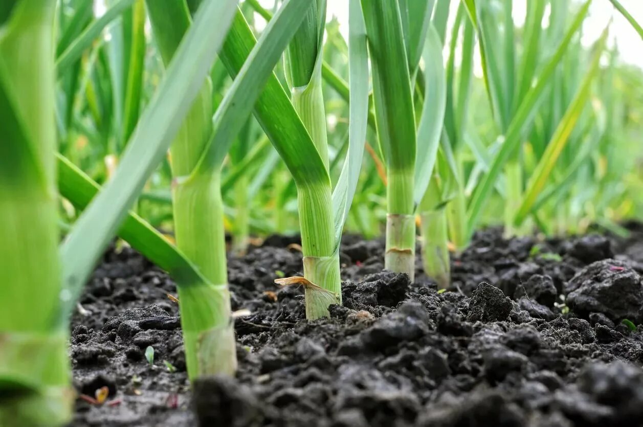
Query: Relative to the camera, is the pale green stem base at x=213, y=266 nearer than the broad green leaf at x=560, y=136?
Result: yes
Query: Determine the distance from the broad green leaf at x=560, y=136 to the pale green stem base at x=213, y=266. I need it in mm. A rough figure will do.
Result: Best guess: 398 mm.
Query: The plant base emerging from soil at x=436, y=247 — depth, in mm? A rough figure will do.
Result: 575 mm.
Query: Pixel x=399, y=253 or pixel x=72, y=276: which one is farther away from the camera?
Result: Pixel x=399, y=253 is the farther one.
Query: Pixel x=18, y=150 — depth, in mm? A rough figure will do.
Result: Maybe 321 mm.
